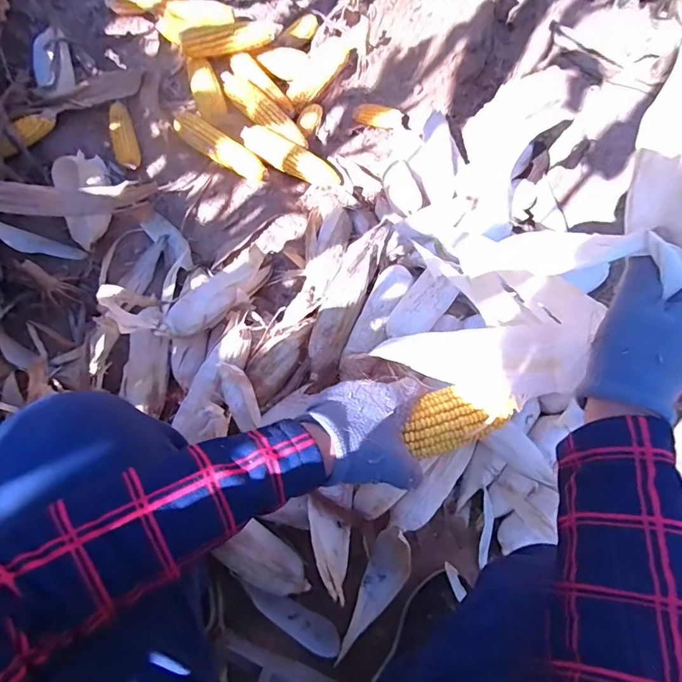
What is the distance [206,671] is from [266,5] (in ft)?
3.889

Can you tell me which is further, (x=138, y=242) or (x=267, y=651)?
(x=138, y=242)

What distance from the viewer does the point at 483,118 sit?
0.859m

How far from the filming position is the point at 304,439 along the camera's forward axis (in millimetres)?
302

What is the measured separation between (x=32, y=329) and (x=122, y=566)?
0.549 metres

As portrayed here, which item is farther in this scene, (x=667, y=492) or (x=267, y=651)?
(x=267, y=651)

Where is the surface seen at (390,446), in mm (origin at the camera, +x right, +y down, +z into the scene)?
(36, 78, 332)

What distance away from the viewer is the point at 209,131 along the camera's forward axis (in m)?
0.809

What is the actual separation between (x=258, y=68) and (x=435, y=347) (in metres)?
0.785

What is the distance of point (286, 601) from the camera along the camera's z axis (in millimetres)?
640

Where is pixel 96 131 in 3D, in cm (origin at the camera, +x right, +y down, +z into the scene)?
(-47.4, -40.6, 86.8)

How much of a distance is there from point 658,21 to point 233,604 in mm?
1405

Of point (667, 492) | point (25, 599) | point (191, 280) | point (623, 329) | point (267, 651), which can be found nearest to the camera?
point (25, 599)

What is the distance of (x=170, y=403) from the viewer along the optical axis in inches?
26.92

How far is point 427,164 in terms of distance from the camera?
2.608 ft

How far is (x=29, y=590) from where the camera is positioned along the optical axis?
224 mm

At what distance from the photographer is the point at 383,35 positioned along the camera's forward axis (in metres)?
0.955

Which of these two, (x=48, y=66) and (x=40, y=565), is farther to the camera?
(x=48, y=66)

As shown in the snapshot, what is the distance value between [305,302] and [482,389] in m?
0.426

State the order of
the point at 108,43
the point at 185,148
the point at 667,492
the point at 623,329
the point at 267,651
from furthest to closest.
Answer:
the point at 108,43 > the point at 185,148 > the point at 267,651 > the point at 623,329 > the point at 667,492

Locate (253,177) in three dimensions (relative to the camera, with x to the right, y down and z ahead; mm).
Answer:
(-162, -301, 826)

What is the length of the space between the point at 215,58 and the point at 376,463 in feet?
2.878

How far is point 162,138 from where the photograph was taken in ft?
2.796
